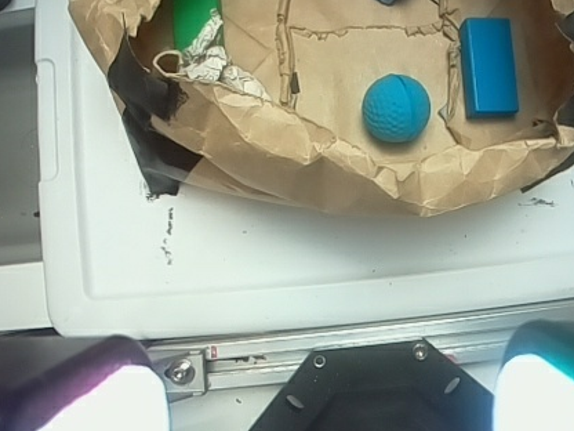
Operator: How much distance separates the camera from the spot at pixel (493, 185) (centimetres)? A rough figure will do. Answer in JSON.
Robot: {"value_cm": 19}
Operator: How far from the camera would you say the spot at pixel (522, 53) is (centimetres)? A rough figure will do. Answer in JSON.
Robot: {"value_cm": 28}
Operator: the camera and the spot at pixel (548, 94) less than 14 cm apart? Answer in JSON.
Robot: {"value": false}
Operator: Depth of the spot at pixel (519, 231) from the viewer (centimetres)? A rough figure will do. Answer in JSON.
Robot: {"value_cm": 28}
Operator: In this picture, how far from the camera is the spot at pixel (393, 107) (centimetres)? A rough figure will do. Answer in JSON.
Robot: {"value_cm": 27}
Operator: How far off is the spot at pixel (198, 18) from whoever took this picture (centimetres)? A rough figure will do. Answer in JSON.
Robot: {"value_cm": 30}
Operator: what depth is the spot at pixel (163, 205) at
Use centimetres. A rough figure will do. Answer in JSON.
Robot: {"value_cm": 30}
